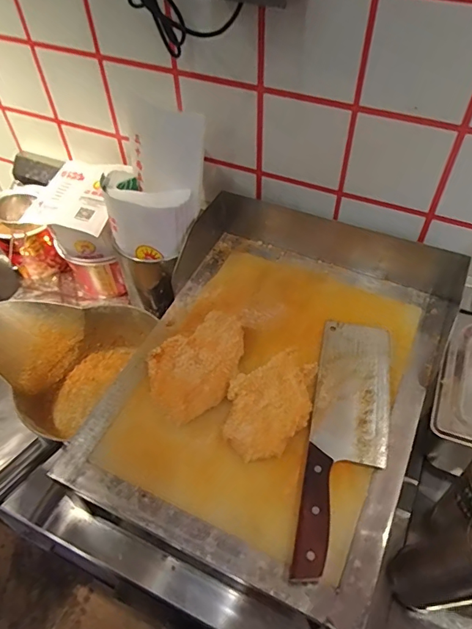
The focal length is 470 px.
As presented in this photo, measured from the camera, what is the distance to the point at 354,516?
17.89 inches

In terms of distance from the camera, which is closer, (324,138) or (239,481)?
(239,481)

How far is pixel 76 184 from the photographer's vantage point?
0.737 metres

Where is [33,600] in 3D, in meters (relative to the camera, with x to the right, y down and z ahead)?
(-0.529, 0.748, 1.226)

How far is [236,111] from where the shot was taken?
0.634 m

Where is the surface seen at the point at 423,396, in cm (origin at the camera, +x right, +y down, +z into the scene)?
(21.6, 9.5, 54.1)

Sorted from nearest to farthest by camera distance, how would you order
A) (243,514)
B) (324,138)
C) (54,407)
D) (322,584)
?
1. (322,584)
2. (243,514)
3. (324,138)
4. (54,407)

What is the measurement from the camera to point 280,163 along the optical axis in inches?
24.73

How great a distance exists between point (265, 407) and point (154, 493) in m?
0.146

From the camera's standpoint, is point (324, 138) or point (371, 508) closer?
point (371, 508)

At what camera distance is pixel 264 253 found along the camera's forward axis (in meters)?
0.688

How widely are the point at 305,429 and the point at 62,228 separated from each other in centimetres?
45.1

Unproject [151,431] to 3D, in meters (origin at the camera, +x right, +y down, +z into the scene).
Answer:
(-0.090, 0.126, 0.505)

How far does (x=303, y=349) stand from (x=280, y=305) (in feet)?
0.272

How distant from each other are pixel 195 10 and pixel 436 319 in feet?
1.532

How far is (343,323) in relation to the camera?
600mm

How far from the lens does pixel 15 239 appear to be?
2.436ft

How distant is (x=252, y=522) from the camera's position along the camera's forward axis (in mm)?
464

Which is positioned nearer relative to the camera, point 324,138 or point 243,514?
point 243,514

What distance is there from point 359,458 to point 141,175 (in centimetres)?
44.2

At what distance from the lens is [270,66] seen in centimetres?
54.2

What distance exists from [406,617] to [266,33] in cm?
66.3

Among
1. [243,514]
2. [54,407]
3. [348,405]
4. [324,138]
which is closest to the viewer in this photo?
[243,514]
